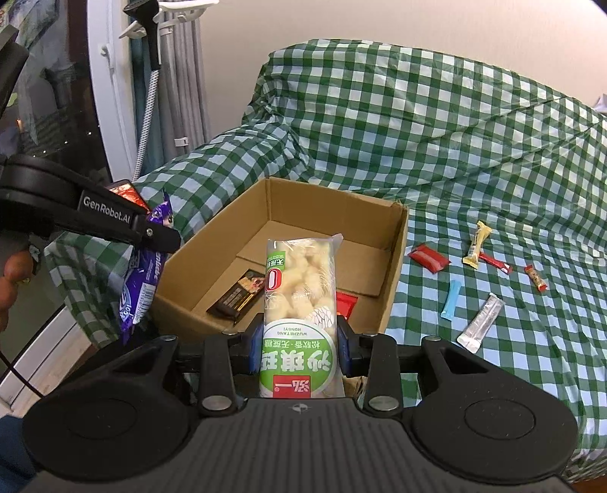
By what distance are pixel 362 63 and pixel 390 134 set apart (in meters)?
0.22

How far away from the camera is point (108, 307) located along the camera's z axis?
0.35 meters

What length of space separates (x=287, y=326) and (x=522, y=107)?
0.85 m

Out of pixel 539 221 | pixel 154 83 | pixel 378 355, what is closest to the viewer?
pixel 378 355

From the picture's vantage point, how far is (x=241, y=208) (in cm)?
49.6

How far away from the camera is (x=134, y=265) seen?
0.19 metres

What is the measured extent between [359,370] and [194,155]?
1.920 ft

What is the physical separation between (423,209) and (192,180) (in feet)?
1.87

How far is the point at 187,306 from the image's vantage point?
1.306ft

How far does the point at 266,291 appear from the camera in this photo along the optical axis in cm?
14.1

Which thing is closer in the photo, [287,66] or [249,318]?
[249,318]

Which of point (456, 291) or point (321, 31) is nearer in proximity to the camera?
point (456, 291)

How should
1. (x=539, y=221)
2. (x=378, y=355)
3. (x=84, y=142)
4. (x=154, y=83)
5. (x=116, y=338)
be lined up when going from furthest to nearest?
(x=84, y=142)
(x=154, y=83)
(x=539, y=221)
(x=116, y=338)
(x=378, y=355)

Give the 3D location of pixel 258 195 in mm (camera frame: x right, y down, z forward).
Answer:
(-83, -112, 540)

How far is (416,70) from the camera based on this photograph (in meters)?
0.60

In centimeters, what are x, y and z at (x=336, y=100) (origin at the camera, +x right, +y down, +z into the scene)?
(9.7, -42.5, 70.3)

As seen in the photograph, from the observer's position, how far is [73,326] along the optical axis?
865 mm

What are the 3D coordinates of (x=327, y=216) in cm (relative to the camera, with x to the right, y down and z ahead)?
(5.0, -7.2, 54.6)

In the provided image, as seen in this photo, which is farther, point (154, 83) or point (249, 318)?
point (154, 83)

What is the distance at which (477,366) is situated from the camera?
6.7 cm

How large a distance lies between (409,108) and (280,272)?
0.71 m

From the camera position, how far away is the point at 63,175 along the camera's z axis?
0.282 ft

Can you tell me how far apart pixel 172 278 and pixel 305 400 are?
13.67 inches
